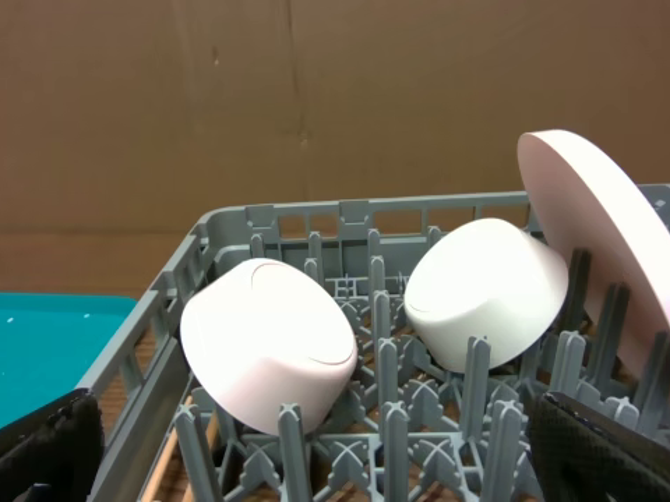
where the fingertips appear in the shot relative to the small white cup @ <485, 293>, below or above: below
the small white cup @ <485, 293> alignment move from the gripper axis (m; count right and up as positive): [0.104, -0.072]
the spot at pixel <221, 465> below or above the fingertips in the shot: below
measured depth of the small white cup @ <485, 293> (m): 0.282
